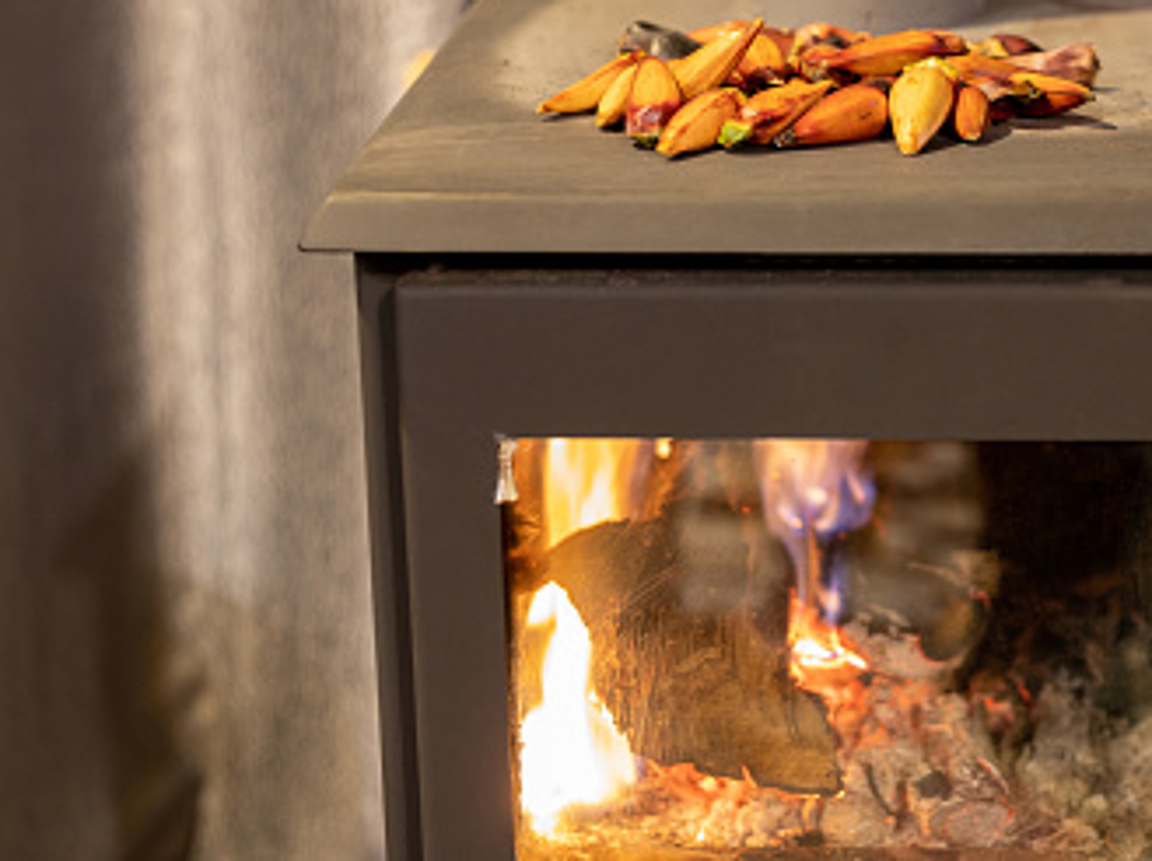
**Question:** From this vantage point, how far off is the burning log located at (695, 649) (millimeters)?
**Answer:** 1493 mm or so.

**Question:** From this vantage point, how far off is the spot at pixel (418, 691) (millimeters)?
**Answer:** 1462 mm or so.

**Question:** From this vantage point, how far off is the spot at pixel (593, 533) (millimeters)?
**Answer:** 1473 mm or so.

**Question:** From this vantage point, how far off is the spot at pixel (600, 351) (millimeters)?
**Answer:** 1415 mm or so.

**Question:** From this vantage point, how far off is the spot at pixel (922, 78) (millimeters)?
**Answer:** 1490 mm or so.

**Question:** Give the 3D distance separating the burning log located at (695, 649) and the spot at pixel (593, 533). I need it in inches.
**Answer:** roughly 2.8 in

